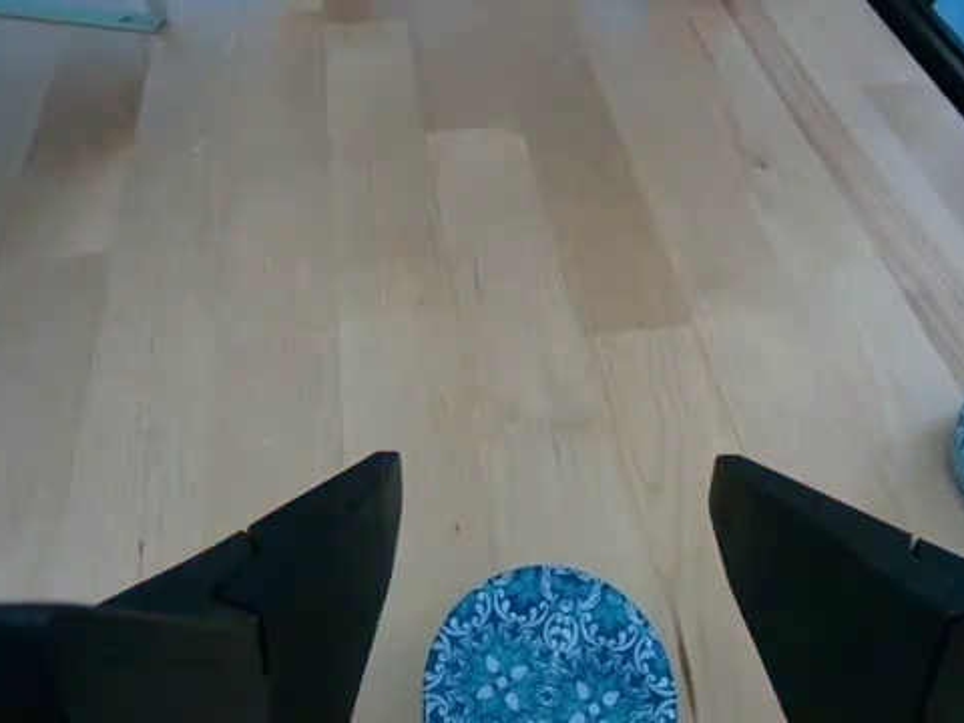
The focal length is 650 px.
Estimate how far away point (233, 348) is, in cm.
25.5
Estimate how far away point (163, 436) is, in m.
0.235
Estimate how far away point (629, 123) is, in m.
0.333
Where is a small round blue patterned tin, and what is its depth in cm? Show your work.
Pixel: (549, 655)
Endpoints: (432, 644), (661, 644)
Apparent size = 661 - 432 = 229 px
Real size ≈ 5.8 cm
Depth = focal length * real size / apparent size = 650 * 5.8 / 229 = 16.5 cm
